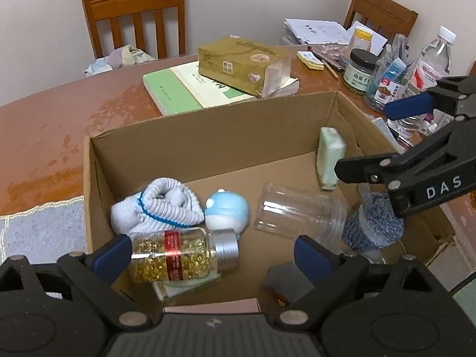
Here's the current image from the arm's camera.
Any idea how wide the grey cap is (mm)?
Answer: Probably around 19 millimeters.
Roughly how long would you say the grey cap is (mm)?
Answer: Maybe 36 millimeters.
Which is closer: the grey-blue cloth at pixel 46,232, the cardboard box at pixel 254,68?
Answer: That's the grey-blue cloth.
